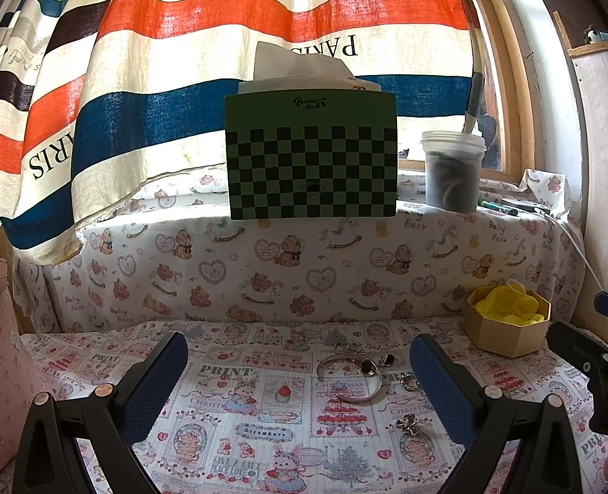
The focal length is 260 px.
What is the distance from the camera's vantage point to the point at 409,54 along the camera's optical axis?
0.870ft

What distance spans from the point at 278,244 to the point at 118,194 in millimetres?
181

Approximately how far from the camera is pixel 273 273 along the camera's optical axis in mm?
310

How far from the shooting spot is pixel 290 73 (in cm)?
27.1

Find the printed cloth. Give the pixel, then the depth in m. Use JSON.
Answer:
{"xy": [255, 434], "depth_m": 0.164}

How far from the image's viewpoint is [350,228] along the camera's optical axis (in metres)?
0.295

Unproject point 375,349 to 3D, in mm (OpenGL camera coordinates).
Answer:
(81, -114, -274)

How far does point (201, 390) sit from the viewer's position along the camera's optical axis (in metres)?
0.206

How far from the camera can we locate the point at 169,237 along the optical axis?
301mm

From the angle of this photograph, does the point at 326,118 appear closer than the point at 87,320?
Yes

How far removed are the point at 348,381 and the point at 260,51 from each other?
1.234 ft

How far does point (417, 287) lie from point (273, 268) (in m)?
0.184

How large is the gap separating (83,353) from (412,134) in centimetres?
56.3

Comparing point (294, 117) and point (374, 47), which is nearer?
point (294, 117)

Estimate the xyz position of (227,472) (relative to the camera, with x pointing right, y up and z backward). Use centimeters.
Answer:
(-5.1, -15.4, -12.5)

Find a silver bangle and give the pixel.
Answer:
(351, 378)

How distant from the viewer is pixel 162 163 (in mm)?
268

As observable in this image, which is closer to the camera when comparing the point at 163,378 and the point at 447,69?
the point at 163,378

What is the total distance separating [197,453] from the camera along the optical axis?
0.457ft
